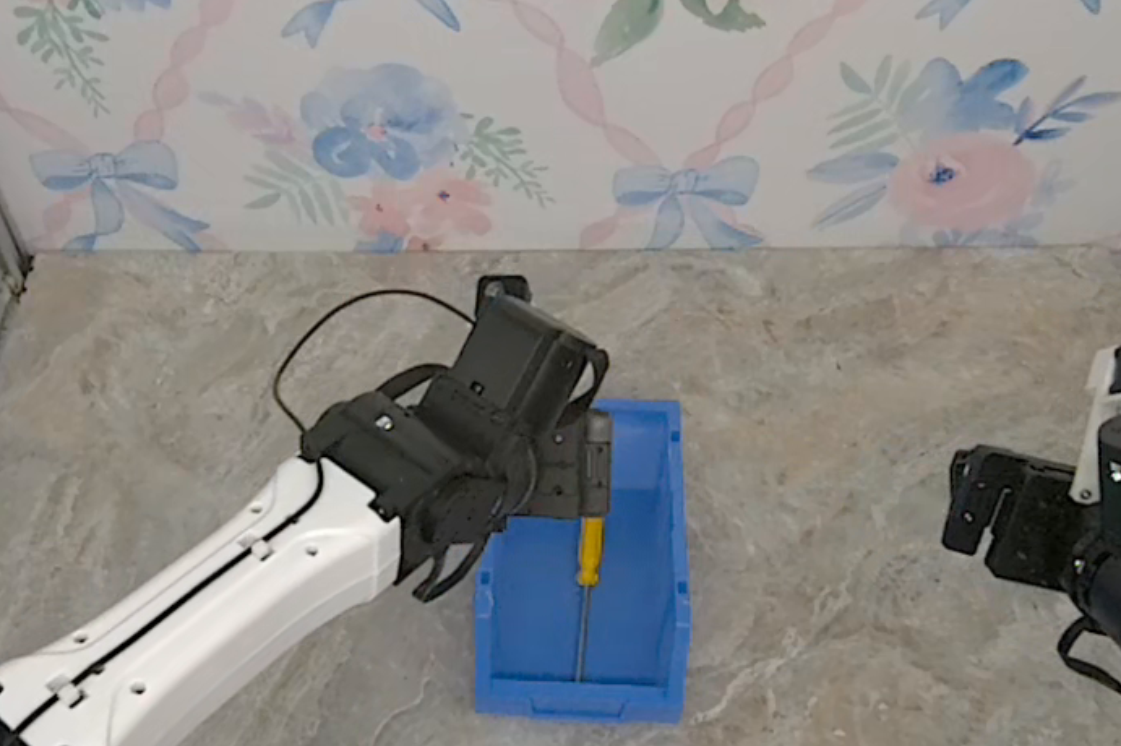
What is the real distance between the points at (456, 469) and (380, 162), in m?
0.666
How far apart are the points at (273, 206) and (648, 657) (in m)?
0.589
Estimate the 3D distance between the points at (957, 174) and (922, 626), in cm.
46.5
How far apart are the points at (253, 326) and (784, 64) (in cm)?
55.3
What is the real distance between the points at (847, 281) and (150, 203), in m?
0.702
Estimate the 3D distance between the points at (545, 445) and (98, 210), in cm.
68.8
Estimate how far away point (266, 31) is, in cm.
106.3
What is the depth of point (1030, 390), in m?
1.124
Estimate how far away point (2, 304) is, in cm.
125.6
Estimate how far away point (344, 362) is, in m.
1.145
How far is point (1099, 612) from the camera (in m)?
0.603
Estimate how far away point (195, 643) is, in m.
0.484
